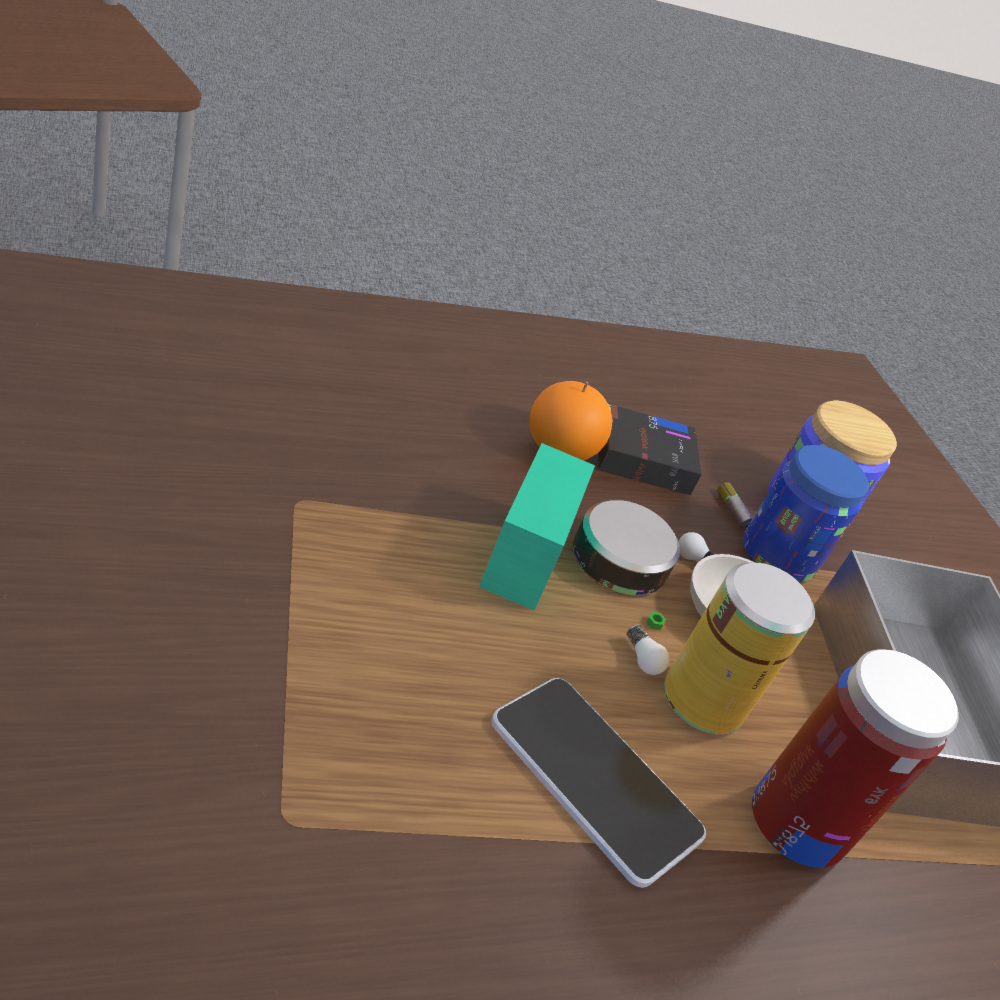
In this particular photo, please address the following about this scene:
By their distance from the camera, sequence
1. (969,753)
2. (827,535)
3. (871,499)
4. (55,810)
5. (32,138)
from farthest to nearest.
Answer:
(32,138)
(871,499)
(827,535)
(969,753)
(55,810)

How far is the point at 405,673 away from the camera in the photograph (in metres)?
0.760

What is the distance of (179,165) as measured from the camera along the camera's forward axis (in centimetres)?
198.2

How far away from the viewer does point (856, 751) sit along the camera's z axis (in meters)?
0.661

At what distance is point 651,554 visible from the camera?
2.882ft

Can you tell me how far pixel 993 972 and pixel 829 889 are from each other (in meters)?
0.117

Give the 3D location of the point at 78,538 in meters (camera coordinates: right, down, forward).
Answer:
(-0.299, 0.027, 0.767)

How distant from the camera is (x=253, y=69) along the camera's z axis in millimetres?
3211

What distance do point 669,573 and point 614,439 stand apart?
165 mm

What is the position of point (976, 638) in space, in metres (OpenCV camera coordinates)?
(0.409, 0.119, 0.929)

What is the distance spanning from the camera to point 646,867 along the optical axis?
2.257 feet

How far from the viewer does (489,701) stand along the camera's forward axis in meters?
0.763

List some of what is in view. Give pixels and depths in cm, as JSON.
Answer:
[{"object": "jar", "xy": [854, 757], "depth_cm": 66.3}, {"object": "can", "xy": [626, 547], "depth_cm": 87.6}]

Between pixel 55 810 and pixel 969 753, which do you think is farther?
pixel 969 753

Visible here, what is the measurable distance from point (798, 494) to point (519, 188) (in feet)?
7.863

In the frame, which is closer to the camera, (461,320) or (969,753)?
(969,753)

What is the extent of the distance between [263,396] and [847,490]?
504 mm

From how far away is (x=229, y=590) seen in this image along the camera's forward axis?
77.1 centimetres
